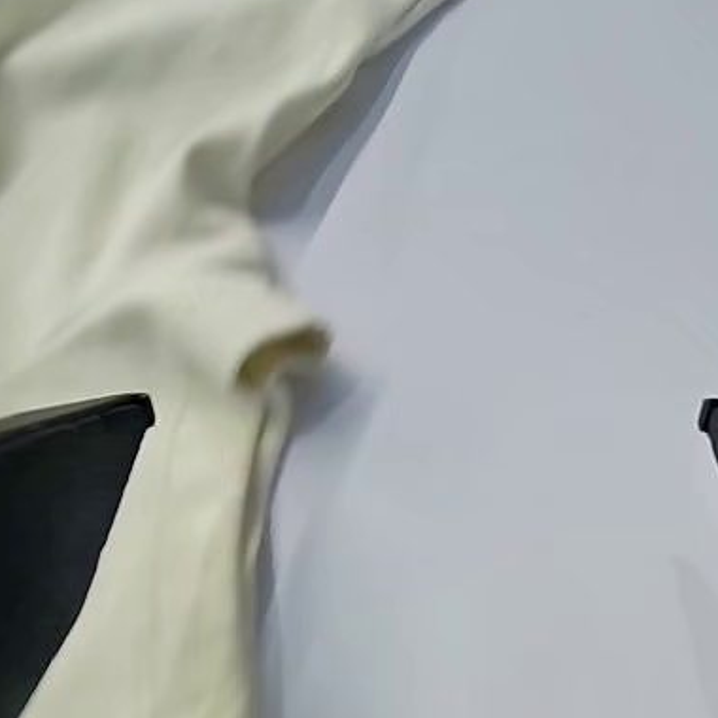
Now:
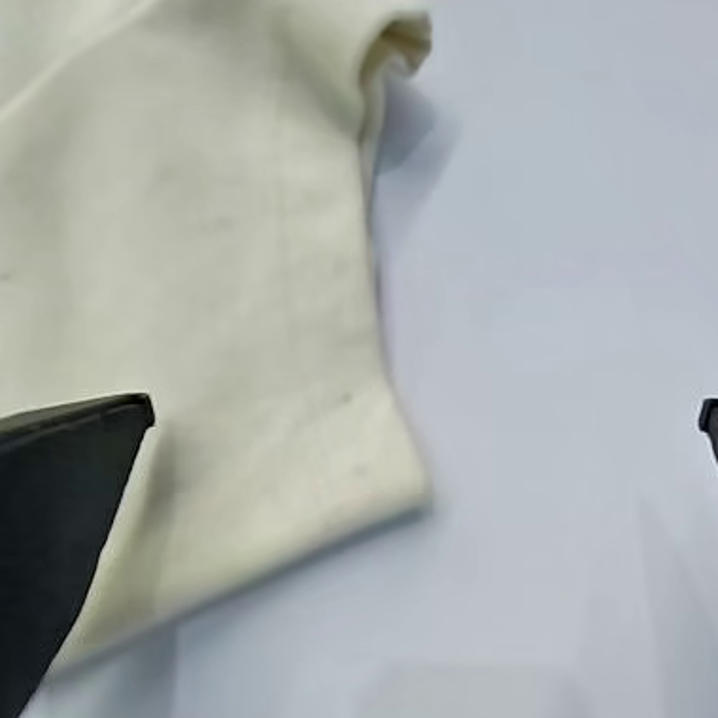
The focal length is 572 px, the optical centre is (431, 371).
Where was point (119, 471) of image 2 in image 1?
on the gripper
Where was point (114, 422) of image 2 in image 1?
on the gripper
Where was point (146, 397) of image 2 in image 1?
on the gripper
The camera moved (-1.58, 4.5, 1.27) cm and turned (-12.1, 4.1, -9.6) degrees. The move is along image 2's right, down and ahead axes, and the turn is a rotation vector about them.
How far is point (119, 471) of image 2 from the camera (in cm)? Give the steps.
In image 1: it moves with the camera, so can't triangulate
Depth ~ 9.2 cm
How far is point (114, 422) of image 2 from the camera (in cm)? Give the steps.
In image 1: it moves with the camera, so can't triangulate
Depth ~ 9.0 cm
